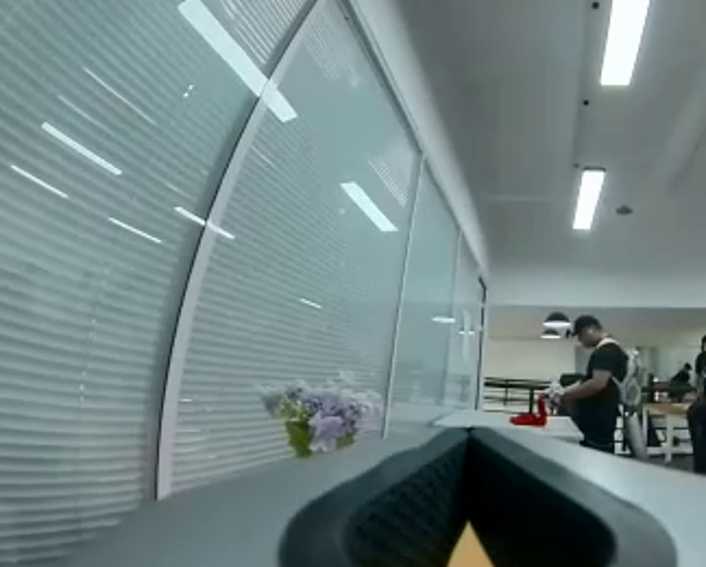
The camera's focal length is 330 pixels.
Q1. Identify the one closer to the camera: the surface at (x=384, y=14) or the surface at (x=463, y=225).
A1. The surface at (x=384, y=14) is closest.

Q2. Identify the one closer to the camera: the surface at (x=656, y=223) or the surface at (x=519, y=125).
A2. The surface at (x=519, y=125) is closest.

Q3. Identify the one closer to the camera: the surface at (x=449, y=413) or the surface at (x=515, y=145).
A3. The surface at (x=449, y=413) is closest.

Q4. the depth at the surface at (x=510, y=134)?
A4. About 2.98 m.

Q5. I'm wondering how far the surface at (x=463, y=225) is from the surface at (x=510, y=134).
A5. Around 1.25 m, point to point.

